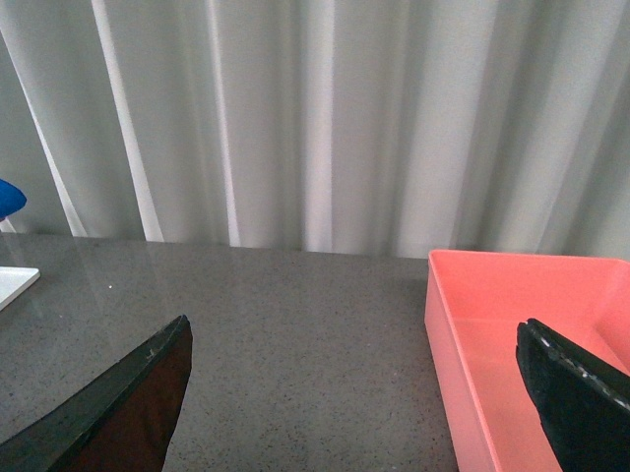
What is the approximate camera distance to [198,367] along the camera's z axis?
0.464m

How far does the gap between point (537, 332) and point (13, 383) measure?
54.9 centimetres

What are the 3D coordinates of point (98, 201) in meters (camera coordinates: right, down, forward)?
(-0.395, -0.073, 0.710)

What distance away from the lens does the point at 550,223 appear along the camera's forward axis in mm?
629

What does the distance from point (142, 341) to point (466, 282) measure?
428 millimetres

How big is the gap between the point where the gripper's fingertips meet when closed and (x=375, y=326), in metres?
0.444

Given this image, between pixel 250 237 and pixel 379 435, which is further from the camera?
pixel 250 237

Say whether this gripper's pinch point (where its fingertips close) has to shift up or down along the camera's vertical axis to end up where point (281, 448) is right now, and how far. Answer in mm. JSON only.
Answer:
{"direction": "down", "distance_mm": 179}

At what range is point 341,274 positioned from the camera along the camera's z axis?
638mm

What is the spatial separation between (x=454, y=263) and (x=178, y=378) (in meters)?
0.461

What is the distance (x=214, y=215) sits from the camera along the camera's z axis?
0.734 meters

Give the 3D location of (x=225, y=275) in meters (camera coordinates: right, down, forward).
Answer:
(-0.144, 0.057, 0.634)

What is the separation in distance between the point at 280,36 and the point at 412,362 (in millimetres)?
479

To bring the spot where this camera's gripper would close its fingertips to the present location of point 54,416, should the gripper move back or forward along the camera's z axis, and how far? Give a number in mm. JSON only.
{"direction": "back", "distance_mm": 35}

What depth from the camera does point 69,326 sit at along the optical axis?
0.526 m

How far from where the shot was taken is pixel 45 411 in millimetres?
411

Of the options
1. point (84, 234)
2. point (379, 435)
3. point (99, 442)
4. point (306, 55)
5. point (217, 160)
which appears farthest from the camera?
point (84, 234)

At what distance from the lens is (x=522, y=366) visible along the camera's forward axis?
0.323ft

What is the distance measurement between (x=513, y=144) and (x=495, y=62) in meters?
0.137

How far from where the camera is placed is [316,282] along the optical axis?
0.618m

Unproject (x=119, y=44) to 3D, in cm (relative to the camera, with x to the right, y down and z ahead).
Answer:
(-27.1, -27.2, 53.8)

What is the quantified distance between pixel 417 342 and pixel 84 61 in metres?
0.646

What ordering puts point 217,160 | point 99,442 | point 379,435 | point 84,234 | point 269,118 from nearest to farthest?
point 99,442 → point 379,435 → point 269,118 → point 217,160 → point 84,234

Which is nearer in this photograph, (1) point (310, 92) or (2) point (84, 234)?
(1) point (310, 92)

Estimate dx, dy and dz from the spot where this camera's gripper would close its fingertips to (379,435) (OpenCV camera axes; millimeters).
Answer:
(56, 172, 288)

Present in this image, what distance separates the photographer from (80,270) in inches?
25.32

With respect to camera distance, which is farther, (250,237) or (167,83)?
(250,237)
